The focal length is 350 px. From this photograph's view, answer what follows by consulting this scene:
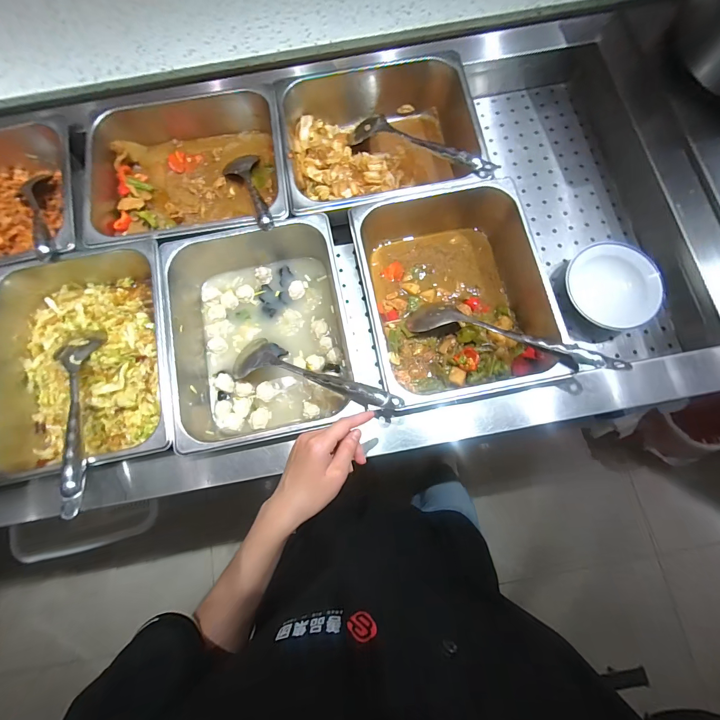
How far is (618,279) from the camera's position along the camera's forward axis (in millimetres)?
574

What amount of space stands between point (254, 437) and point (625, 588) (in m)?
1.497

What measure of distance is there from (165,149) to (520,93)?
690 mm

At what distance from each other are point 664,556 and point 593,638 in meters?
0.381

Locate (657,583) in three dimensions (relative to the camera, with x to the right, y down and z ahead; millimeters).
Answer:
(1041, 782, 1208)

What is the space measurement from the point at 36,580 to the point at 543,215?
6.352 ft

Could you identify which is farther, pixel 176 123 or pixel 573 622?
pixel 573 622

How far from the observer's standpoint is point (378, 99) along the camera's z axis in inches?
25.98

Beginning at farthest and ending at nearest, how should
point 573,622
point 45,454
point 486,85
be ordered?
point 573,622 → point 486,85 → point 45,454

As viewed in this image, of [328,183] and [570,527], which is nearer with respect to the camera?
[328,183]

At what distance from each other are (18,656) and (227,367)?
1.696m

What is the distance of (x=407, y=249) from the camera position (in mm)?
612

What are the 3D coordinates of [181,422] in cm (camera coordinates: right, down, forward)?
(-24.2, 8.5, 46.9)

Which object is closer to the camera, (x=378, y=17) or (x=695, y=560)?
(x=378, y=17)

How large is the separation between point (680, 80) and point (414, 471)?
0.995 meters

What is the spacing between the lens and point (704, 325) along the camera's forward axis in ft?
1.731

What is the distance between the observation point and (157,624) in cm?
30.1

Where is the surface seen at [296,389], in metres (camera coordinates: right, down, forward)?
(-0.101, 0.047, 0.550)

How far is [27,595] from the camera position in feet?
4.119

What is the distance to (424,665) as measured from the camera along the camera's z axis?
21.8 cm

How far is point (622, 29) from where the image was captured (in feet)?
1.985

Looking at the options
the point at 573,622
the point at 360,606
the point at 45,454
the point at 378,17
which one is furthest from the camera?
the point at 573,622

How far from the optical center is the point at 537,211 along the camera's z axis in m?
0.629
